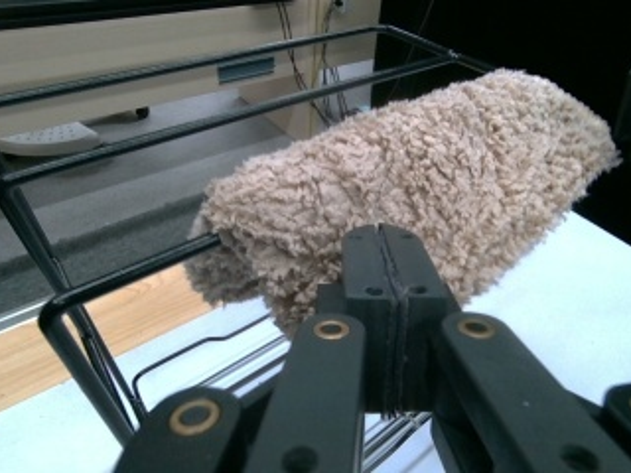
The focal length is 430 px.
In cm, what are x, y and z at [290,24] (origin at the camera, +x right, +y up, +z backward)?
(-8.1, 71.0, -143.4)

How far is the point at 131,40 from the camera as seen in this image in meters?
1.21

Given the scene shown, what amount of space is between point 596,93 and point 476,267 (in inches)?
50.13

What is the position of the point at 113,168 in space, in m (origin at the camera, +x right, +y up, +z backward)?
(-0.753, 0.254, -1.623)

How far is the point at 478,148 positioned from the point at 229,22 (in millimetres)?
1391

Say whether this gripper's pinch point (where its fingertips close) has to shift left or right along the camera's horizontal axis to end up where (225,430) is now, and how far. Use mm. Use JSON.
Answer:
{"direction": "left", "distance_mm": 25}

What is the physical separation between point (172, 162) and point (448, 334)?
1.73 metres

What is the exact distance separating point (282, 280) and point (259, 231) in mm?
14

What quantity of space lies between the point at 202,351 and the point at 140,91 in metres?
1.15

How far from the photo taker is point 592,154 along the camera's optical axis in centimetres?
14.9

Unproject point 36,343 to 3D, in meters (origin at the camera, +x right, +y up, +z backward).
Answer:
(-0.255, -0.098, -0.399)

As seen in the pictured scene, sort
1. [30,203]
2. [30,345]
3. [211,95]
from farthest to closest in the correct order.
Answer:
1. [211,95]
2. [30,203]
3. [30,345]

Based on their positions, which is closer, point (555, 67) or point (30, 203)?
point (555, 67)

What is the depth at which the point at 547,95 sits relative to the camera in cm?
14.9

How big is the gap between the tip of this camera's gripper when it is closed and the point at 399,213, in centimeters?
2.2

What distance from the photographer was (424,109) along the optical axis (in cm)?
14.1

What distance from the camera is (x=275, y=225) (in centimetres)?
11.1

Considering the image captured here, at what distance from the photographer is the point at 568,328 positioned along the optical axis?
41.7cm

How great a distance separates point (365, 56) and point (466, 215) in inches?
67.36

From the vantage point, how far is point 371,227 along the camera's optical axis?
0.12 metres

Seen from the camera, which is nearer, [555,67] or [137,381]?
[137,381]

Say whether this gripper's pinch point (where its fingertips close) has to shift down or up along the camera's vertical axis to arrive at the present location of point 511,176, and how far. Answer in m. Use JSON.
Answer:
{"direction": "up", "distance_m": 0.028}

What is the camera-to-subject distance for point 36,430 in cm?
32.3

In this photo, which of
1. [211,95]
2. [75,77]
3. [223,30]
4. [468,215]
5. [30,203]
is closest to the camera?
[468,215]

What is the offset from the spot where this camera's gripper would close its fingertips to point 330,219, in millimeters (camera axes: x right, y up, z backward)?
(-10, 12, -3)

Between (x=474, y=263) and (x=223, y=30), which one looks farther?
(x=223, y=30)

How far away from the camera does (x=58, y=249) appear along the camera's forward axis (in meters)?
1.31
